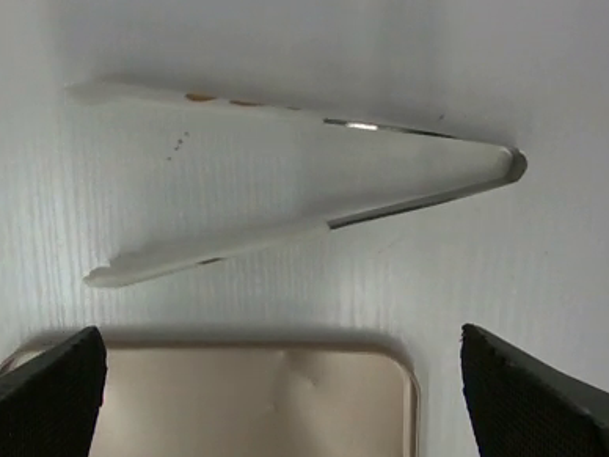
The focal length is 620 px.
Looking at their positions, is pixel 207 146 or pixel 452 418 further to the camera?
pixel 452 418

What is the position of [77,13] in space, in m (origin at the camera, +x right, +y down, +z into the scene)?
(-0.088, -0.083, 0.237)

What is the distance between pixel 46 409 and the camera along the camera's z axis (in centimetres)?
11.2

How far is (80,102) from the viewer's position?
0.798 feet

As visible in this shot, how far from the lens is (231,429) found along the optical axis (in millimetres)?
269

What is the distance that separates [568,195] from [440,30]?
0.085m

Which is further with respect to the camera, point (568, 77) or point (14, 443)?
point (568, 77)

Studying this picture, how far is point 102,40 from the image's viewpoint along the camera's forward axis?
0.239 m

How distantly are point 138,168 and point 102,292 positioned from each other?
5.6cm

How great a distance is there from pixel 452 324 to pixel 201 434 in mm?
121

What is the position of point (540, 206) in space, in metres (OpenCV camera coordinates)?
(0.096, -0.009, 0.253)

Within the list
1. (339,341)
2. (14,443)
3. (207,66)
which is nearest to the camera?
(14,443)

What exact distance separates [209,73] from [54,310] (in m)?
0.120

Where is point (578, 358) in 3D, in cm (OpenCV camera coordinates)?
(11.9, 5.7, 26.6)

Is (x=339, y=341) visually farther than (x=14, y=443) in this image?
Yes

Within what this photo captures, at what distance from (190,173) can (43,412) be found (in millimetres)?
150

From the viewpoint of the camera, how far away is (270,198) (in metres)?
0.251

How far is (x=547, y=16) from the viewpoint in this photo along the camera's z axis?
0.787 feet

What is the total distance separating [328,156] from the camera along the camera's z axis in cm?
24.8

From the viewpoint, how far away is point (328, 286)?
25.9 centimetres

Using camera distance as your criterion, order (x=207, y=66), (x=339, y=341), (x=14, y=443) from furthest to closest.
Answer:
(x=339, y=341), (x=207, y=66), (x=14, y=443)

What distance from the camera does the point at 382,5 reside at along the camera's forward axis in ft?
0.781

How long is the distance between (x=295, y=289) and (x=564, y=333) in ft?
0.385
